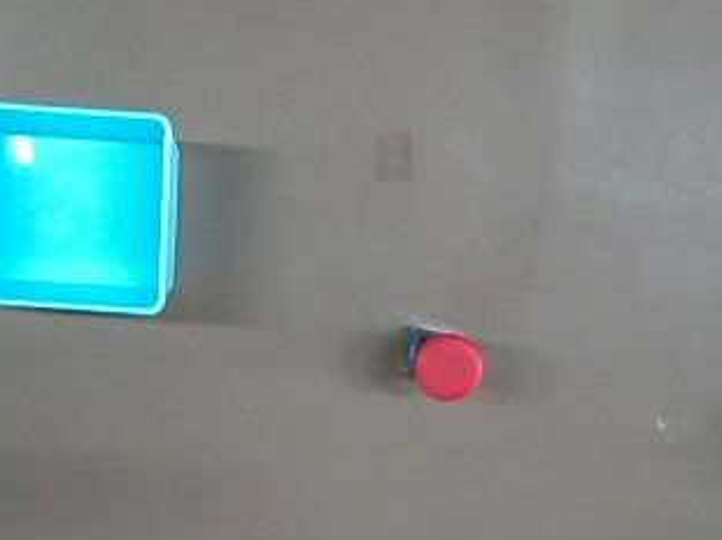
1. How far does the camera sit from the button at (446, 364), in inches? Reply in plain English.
The button at (446, 364) is at a depth of 19.9 inches.
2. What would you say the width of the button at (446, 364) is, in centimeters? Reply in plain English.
The true width of the button at (446, 364) is 4.5 centimeters.
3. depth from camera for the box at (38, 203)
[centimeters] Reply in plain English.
The camera sees the box at (38, 203) at a depth of 55.6 centimeters.
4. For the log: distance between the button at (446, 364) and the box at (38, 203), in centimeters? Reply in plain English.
Measured point to point, the button at (446, 364) and the box at (38, 203) are 27.1 centimeters apart.
